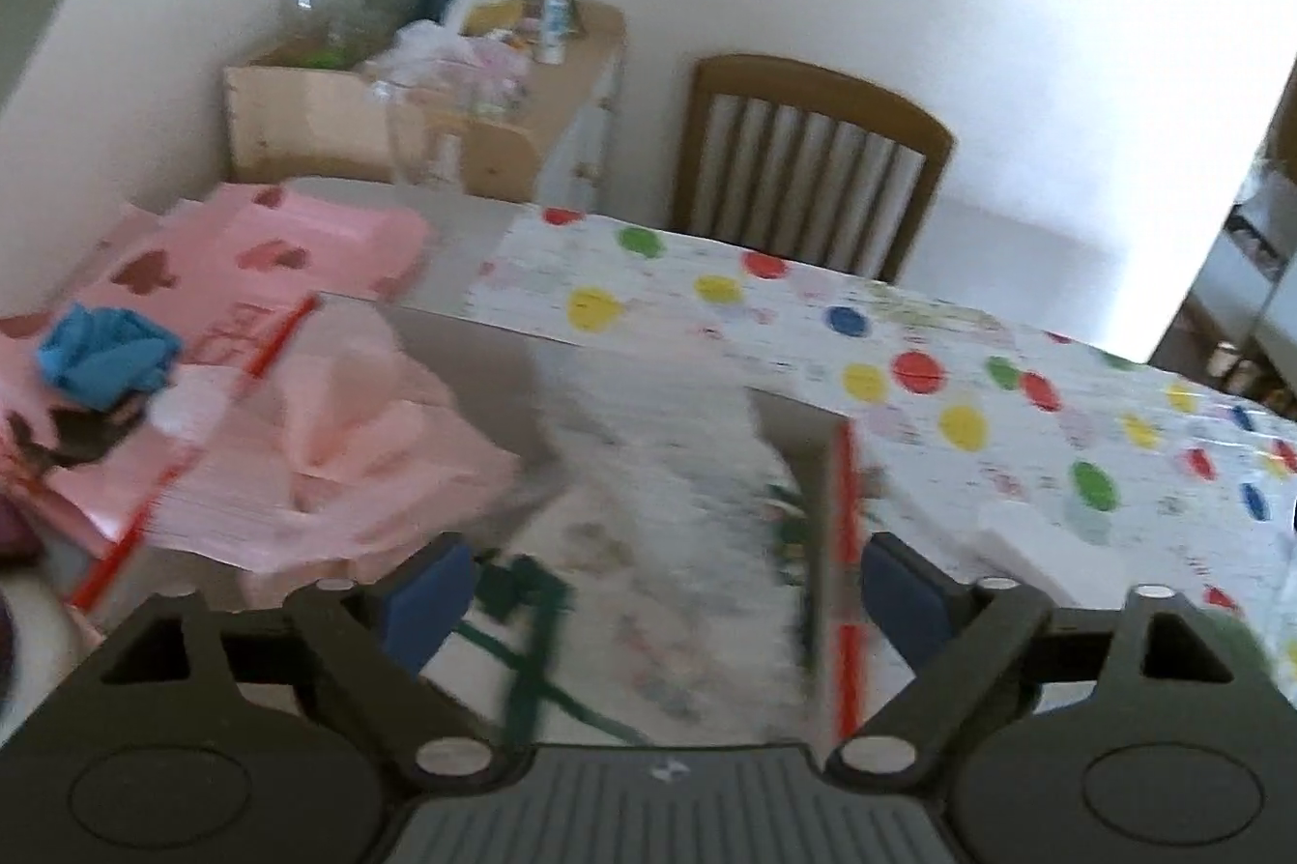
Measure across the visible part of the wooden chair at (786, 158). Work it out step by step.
Physical span ~ 42.9 cm
Edges: (681, 132), (934, 195)
Span in the image = sqrt((934 - 681)**2 + (195 - 132)**2) = 261 px
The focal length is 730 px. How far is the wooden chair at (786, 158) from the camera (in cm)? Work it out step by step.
Distance from the camera = focal length * physical span / span in the image = 730 * 42.9 / 261 = 120.0 cm
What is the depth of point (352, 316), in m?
0.283
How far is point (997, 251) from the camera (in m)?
1.293
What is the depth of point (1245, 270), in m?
2.147
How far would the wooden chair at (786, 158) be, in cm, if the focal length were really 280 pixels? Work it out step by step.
Distance from the camera = focal length * physical span / span in the image = 280 * 42.9 / 261 = 46.0 cm
